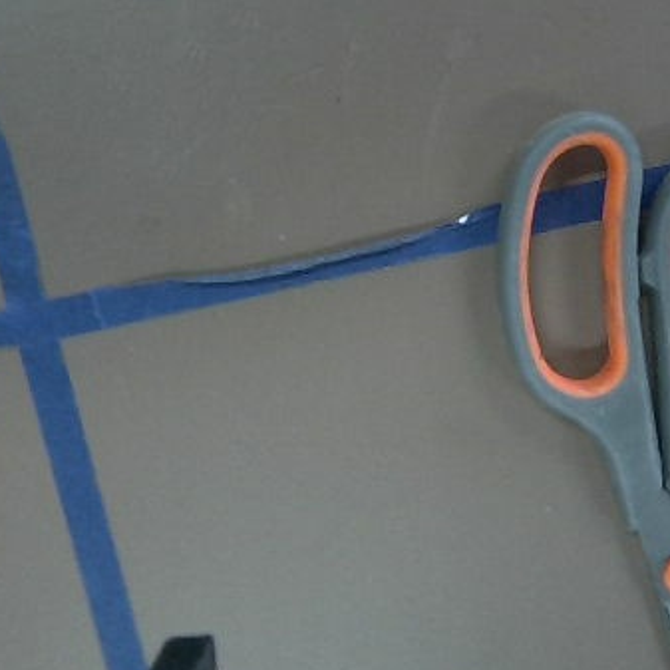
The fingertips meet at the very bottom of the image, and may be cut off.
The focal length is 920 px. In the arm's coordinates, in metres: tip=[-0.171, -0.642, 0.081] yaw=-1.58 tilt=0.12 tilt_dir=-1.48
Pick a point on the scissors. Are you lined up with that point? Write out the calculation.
Scissors: at (655, 430)
Spot straight below the gripper: (436, 511)
Gap right in the image ≈ 0.057 m
Gap up in the image ≈ 0.020 m
Image right, in the arm's axes = (cos(yaw), sin(yaw)) = (cos(-1.58), sin(-1.58)) = (-0.009, -1.000)
Image up, in the arm's axes = (-sin(yaw), cos(yaw)) = (1.000, -0.009)
Move = gap right × image right + gap up × image up = 0.057 × (-0.009, -1.000) + 0.020 × (1.000, -0.009) = (0.019, -0.057) m
Target = tip + move = (-0.171, -0.642) + (0.019, -0.057) = (-0.152, -0.699) m
Distance to move = √(0.019² + (-0.057)²) = 0.060 m
Lined up (within 0.02 m)? 0.060 ≥ 0.02, so no
